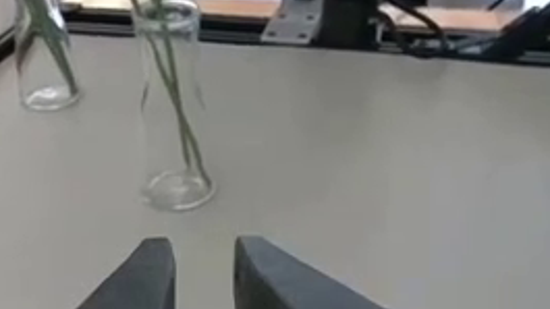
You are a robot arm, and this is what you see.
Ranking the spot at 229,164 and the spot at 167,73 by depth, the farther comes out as the spot at 229,164.
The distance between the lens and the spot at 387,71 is 663 millimetres.
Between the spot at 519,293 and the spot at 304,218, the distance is 136 millimetres.
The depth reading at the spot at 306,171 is 526 millimetres.
